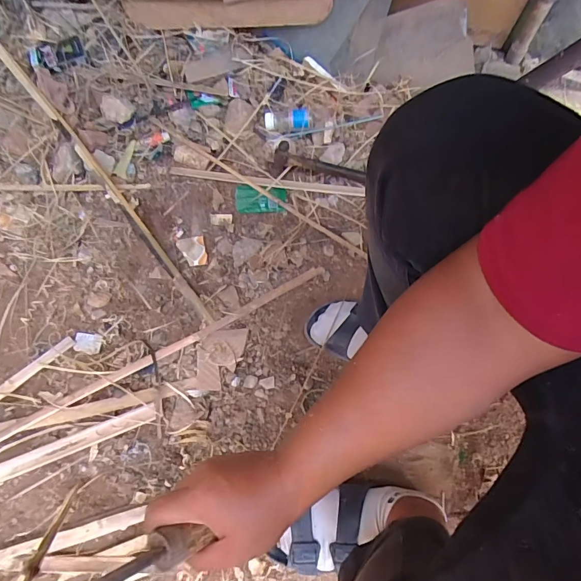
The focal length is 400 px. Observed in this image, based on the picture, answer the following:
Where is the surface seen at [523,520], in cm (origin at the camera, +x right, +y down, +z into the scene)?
(17.1, 16.9, 28.8)

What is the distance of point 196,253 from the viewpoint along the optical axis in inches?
28.72

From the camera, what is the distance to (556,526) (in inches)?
11.06

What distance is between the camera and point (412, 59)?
2.681 feet

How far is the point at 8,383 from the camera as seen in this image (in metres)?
0.65

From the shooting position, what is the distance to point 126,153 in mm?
806

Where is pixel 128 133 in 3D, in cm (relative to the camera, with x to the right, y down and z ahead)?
(-32.9, -31.8, 81.6)

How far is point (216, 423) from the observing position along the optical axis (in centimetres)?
61.9

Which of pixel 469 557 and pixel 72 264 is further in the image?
pixel 72 264

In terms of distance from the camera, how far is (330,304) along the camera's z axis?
681 millimetres

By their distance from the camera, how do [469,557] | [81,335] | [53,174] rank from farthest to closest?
[53,174] → [81,335] → [469,557]

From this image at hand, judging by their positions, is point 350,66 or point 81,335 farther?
point 350,66

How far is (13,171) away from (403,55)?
81.3cm

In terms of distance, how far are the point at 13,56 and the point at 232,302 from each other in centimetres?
69.8

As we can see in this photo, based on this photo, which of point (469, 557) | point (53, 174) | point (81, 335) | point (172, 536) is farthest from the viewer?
point (53, 174)

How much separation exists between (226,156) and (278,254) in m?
0.25

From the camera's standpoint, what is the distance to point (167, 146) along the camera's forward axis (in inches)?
32.19

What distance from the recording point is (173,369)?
2.158 feet

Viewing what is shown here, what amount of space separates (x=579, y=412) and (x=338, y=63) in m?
0.76

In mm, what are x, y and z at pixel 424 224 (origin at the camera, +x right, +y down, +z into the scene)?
(112, -55, 333)

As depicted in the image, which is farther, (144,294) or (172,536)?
(144,294)

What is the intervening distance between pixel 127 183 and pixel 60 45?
0.34 metres

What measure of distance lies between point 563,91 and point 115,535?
1.23m
